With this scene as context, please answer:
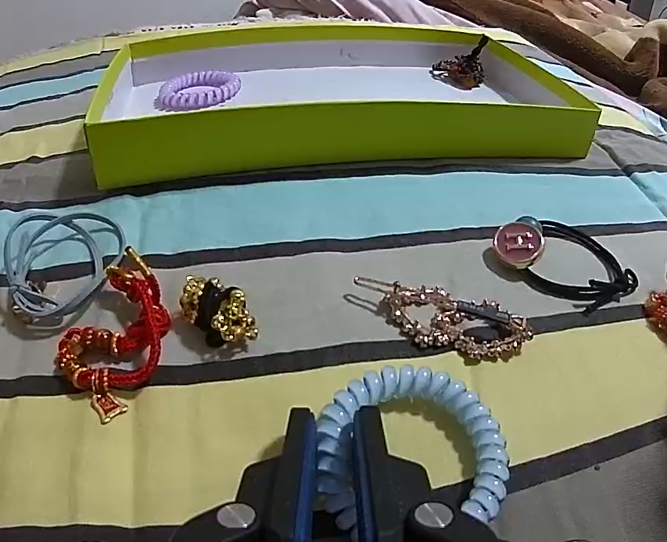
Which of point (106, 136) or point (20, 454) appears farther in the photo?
point (106, 136)

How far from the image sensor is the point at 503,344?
0.489 ft

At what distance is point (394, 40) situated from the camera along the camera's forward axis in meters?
0.33

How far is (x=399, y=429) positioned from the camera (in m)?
0.13

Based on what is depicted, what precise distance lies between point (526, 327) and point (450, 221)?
0.213 ft

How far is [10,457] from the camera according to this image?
0.11 meters

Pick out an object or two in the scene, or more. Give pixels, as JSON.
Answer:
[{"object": "blue coil hair tie", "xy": [421, 432]}]

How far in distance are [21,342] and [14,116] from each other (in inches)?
8.81

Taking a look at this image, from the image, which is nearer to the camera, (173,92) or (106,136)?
(106,136)

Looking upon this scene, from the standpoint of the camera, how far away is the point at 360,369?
0.14 meters

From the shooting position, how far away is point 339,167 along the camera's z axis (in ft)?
0.74

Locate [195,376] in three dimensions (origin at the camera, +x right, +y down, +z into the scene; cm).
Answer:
(-4.1, 3.1, 13.6)

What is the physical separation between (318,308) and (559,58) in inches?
25.91

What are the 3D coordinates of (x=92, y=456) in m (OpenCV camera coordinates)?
(-0.066, 0.050, 0.113)

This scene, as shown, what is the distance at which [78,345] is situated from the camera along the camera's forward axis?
5.32 inches

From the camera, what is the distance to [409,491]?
0.271ft

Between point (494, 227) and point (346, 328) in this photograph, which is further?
point (494, 227)
